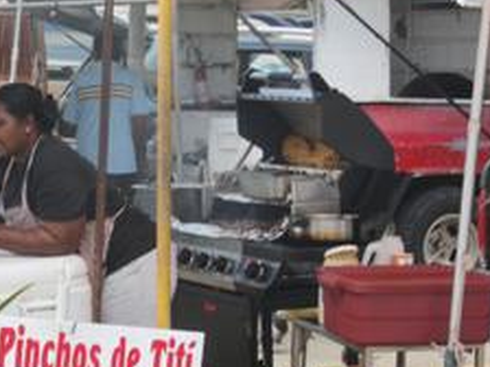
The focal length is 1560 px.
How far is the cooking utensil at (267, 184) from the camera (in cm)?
712.9
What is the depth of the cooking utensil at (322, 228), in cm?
673.2
